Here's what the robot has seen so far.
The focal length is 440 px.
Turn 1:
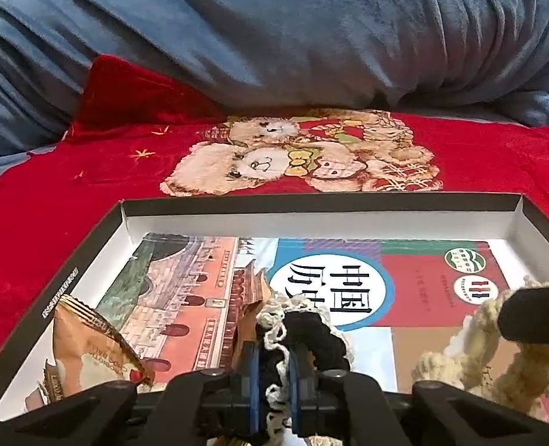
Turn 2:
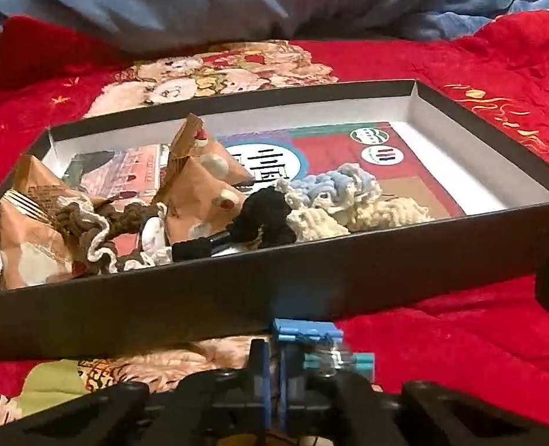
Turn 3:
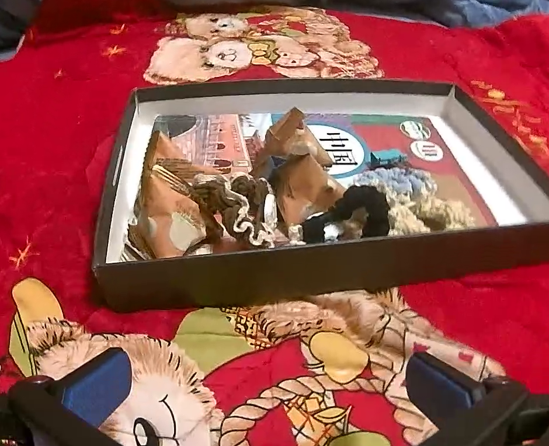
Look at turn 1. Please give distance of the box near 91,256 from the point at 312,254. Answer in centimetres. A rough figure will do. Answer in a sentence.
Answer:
I'd say 15 cm.
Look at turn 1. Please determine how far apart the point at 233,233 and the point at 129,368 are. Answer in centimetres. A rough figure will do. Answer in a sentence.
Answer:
That's roughly 15 cm.
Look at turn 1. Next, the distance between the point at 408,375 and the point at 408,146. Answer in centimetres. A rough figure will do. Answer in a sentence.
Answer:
They're about 38 cm apart.
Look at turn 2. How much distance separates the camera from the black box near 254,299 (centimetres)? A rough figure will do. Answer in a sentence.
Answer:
It's roughly 17 cm from the lens.
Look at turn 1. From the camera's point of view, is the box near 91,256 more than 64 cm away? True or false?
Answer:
False.
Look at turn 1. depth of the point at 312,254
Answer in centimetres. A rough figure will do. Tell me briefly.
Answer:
About 30 cm from the camera.
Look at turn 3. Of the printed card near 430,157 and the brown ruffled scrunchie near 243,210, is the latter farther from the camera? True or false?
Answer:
False.
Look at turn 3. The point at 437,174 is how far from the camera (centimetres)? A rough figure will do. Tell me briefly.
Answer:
34 cm.
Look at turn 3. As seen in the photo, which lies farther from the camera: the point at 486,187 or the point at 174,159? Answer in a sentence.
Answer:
The more distant is the point at 486,187.
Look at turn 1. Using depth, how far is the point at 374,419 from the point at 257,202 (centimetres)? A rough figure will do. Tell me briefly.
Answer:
About 25 cm.
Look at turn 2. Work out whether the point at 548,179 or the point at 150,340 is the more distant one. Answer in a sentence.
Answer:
The point at 548,179 is the farther one.
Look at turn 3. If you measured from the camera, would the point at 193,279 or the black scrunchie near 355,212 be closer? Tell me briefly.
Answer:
the point at 193,279
